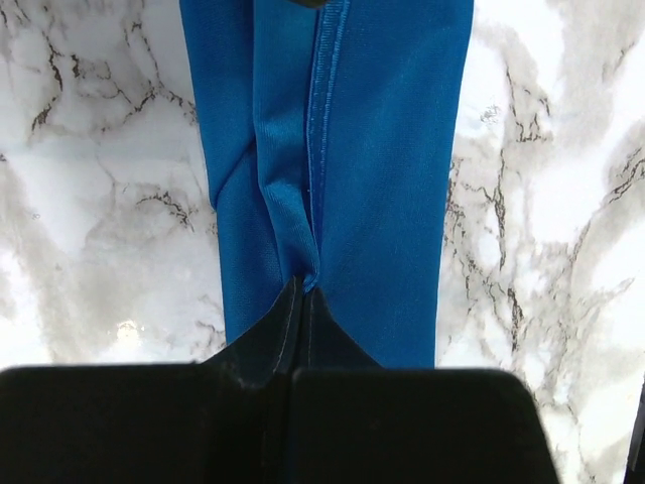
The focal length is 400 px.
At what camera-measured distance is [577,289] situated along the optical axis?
16.8 cm

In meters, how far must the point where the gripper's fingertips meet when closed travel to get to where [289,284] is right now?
0.013

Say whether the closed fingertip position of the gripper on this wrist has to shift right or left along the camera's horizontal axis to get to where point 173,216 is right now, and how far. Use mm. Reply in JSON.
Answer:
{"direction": "left", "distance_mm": 49}

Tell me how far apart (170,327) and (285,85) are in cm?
10.2

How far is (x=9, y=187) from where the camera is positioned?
0.137 meters

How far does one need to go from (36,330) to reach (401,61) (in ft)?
0.556

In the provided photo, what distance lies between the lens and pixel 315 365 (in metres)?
0.076

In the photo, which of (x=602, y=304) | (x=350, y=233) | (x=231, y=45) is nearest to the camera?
(x=231, y=45)

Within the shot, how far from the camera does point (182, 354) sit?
0.526 ft

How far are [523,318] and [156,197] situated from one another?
0.157 m

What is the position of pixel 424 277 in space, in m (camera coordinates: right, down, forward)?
(0.040, 0.012, 0.158)

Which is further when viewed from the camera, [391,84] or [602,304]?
[602,304]

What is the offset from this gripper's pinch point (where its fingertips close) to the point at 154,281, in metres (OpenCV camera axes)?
(-0.059, -0.005, 0.002)

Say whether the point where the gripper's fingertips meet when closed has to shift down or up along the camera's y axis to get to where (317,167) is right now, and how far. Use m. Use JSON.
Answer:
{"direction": "up", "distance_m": 0.047}

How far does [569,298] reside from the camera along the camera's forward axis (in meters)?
0.169

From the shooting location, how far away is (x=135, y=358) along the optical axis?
15.9 centimetres

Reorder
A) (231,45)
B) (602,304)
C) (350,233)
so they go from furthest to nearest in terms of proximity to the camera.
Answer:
(602,304) → (350,233) → (231,45)

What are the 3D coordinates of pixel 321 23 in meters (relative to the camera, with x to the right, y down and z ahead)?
(-0.001, -0.073, 0.128)

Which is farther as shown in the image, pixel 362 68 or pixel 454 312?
pixel 454 312

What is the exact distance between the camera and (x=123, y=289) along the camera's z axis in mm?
151

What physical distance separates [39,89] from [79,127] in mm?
16

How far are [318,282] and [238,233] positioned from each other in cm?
3.5

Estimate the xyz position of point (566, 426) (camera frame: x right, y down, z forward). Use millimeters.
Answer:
(117, 86, 188)

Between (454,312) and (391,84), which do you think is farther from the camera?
(454,312)

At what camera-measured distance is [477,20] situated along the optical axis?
135mm

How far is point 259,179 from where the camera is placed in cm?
13.9

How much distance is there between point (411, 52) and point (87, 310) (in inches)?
6.02
